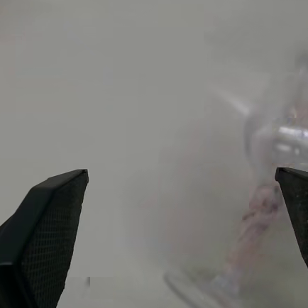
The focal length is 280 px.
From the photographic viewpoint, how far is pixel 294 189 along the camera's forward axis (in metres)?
0.09

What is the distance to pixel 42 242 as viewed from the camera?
2.58 inches

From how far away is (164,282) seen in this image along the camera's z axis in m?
0.18

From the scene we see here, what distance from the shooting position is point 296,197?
0.09m

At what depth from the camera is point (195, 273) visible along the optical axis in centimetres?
18.6

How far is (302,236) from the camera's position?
8.7 centimetres

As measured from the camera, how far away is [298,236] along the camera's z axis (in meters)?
0.09
